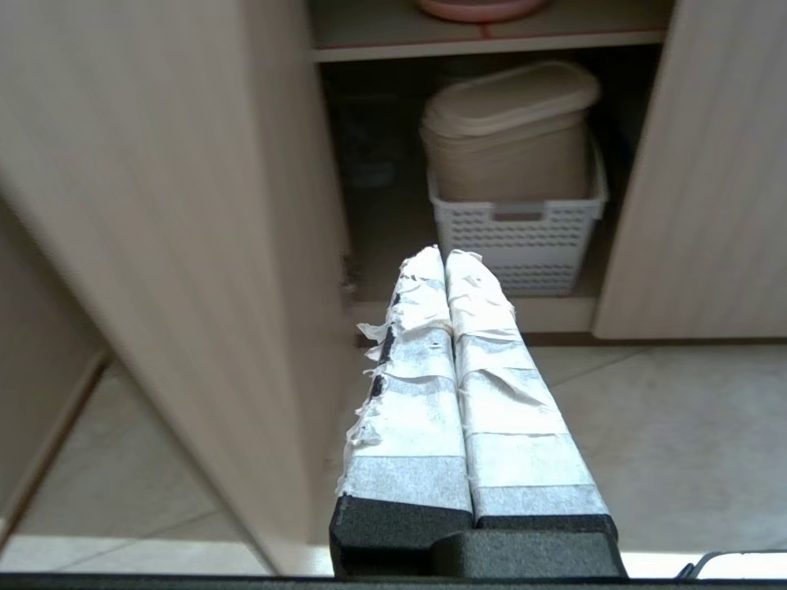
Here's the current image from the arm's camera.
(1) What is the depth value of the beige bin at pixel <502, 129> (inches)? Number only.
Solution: 28.6
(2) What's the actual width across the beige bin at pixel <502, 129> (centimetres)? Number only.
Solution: 23.3
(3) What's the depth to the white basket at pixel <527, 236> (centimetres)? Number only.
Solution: 82.8
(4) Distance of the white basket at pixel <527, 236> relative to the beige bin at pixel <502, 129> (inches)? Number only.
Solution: 7.0
